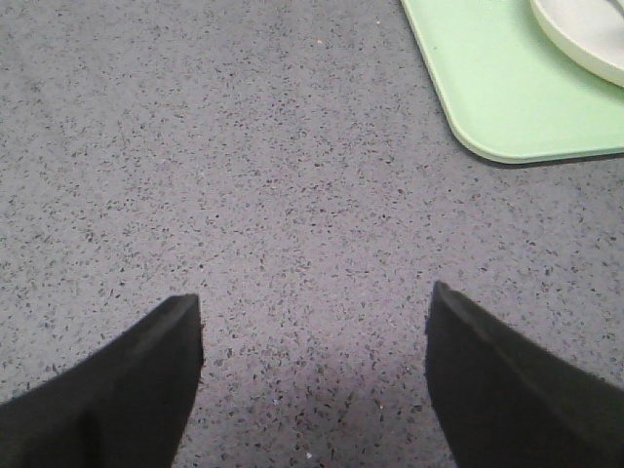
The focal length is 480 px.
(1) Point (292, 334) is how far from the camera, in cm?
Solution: 23.6 cm.
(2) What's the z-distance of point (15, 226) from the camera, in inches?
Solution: 10.6 in.
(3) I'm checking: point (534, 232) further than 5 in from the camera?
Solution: Yep.
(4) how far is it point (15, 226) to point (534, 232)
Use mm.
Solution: 291 mm.
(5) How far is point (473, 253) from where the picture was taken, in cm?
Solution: 26.2 cm.
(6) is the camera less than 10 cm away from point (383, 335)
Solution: Nope.
